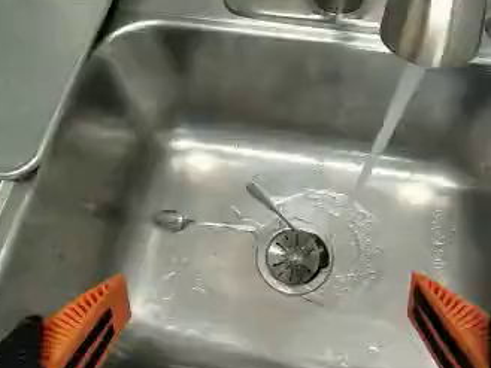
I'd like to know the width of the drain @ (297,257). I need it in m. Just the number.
0.107
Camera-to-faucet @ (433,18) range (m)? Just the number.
0.169
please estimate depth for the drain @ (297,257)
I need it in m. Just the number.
0.534
